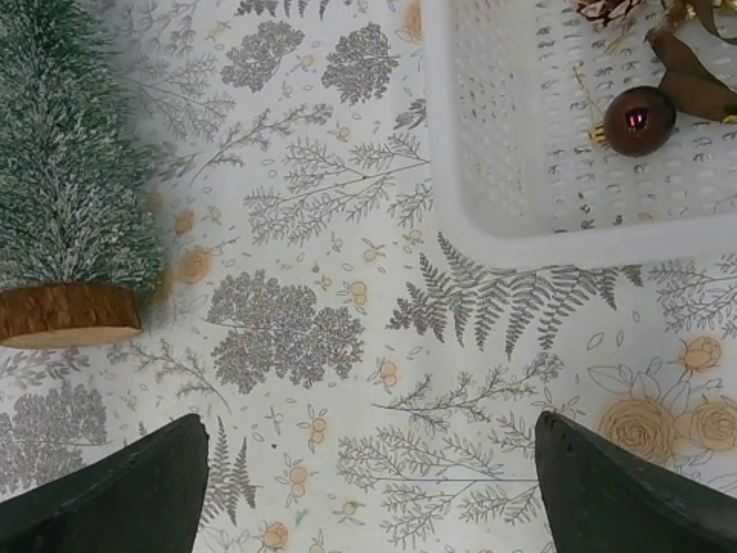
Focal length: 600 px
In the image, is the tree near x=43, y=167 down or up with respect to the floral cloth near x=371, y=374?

Up

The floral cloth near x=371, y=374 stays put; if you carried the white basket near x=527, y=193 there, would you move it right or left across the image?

Left

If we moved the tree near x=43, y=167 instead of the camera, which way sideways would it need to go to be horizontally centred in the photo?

Right

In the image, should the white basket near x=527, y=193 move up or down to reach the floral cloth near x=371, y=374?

Down

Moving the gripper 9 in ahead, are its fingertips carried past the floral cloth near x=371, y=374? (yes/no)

Yes

